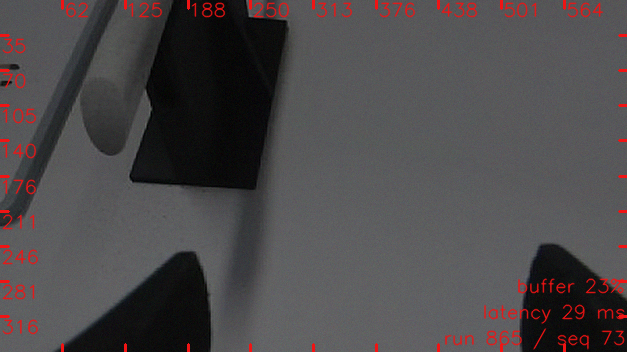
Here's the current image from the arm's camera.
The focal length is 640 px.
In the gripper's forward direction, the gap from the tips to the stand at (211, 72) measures 281mm.
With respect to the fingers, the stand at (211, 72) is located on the left.
